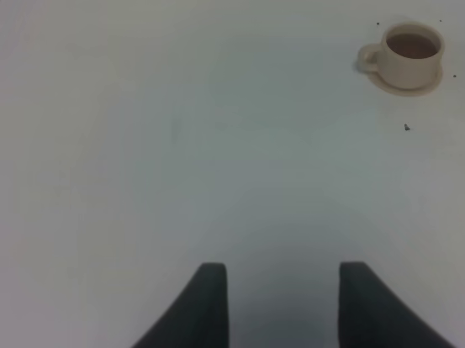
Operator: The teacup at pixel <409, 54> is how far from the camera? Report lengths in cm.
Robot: 49.1 cm.
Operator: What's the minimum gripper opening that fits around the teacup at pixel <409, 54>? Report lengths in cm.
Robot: 7.3 cm.
